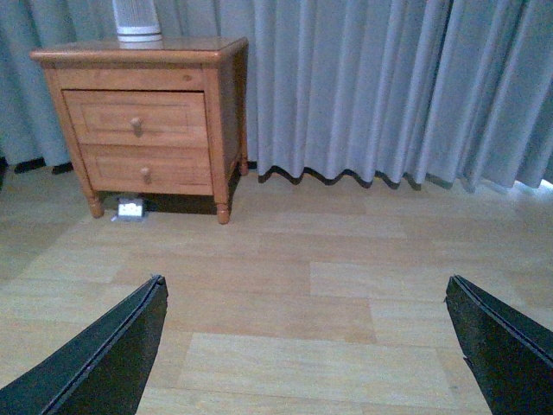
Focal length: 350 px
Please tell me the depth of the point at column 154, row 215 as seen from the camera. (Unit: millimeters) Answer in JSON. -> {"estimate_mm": 1100}
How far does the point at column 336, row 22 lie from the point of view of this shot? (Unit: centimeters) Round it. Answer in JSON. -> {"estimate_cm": 92}
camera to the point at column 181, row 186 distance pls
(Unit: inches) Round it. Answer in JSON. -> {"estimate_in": 37}
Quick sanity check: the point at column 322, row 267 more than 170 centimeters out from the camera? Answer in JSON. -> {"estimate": false}
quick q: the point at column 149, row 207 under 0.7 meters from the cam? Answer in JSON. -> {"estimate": false}
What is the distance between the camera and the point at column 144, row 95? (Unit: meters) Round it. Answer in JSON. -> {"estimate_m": 0.85}
